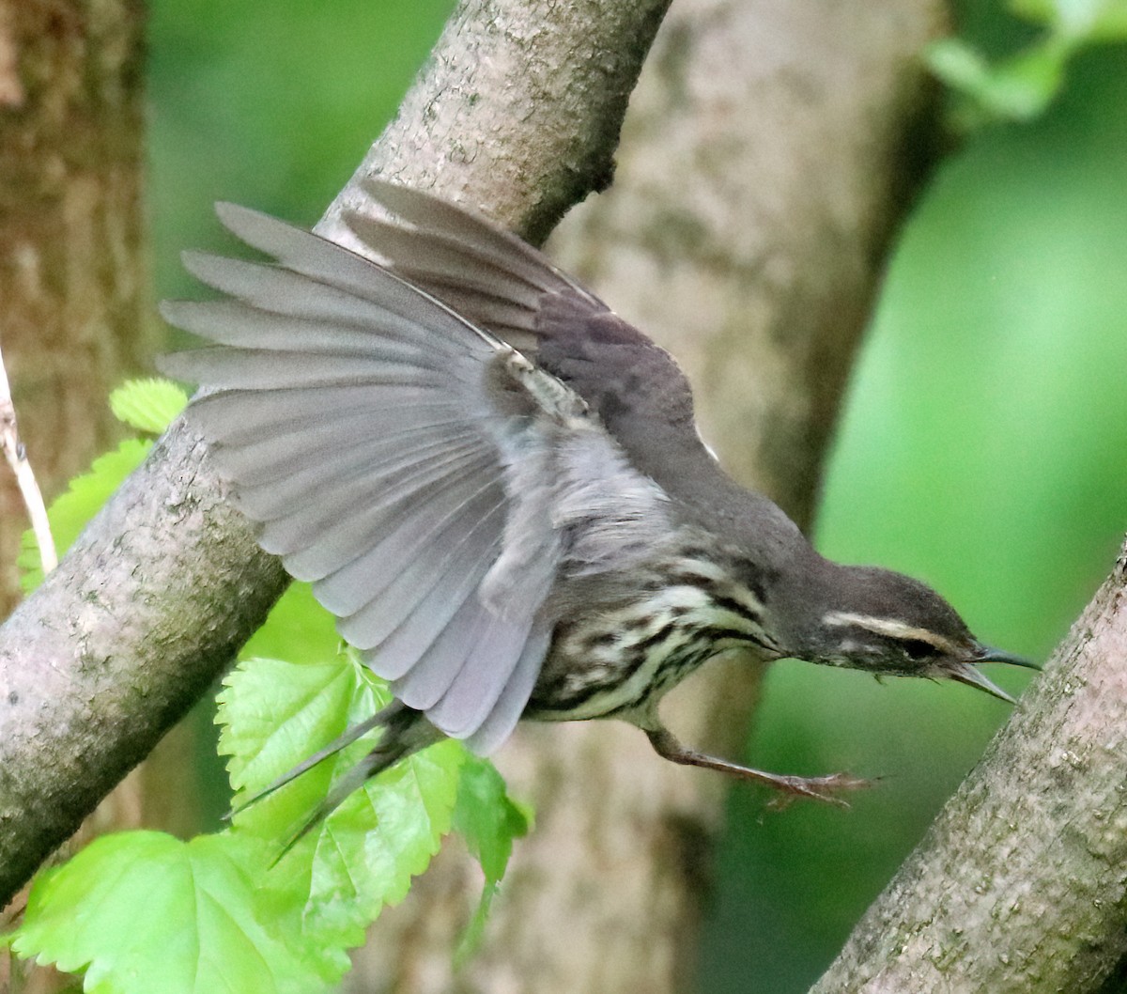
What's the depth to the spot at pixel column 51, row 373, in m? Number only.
0.46
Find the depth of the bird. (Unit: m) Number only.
0.34
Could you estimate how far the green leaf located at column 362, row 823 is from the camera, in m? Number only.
0.34
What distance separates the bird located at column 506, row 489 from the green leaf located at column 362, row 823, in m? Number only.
0.06
